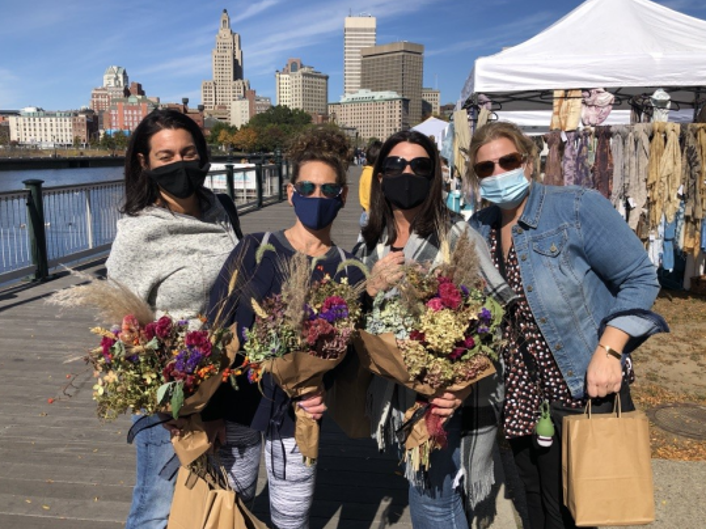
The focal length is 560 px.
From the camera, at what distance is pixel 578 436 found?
1988mm

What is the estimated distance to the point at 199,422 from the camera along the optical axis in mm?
1881

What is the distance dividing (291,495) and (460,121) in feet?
23.7

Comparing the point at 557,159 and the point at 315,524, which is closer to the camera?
the point at 315,524

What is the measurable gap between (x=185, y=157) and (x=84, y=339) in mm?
4178

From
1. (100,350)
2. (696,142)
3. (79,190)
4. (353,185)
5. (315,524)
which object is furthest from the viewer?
(353,185)

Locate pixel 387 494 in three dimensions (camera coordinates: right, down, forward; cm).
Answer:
(20, 133, 327)

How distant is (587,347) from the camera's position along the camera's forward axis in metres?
2.11

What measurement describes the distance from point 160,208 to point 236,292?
56 centimetres

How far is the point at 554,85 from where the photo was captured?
258 inches

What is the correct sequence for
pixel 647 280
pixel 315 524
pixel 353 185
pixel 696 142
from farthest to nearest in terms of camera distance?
pixel 353 185 > pixel 696 142 > pixel 315 524 > pixel 647 280

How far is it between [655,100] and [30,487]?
7960 millimetres

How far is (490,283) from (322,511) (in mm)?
1790

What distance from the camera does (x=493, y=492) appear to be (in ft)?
10.6

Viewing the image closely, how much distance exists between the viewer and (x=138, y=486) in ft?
6.95

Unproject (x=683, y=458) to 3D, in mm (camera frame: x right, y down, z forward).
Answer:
(2215, 1305, 3811)

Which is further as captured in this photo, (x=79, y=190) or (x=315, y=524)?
(x=79, y=190)

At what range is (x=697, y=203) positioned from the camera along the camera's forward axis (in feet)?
23.4

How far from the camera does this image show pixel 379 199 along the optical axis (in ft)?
7.79

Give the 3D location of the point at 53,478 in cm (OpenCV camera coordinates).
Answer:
(-175, 125, 329)

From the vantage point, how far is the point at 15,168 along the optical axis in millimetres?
55562

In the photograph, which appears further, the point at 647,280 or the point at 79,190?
the point at 79,190

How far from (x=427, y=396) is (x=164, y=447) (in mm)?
980
